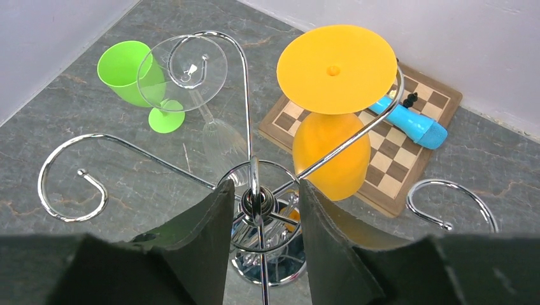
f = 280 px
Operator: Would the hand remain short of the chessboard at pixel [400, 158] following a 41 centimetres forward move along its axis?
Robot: no
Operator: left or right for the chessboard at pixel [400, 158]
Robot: right
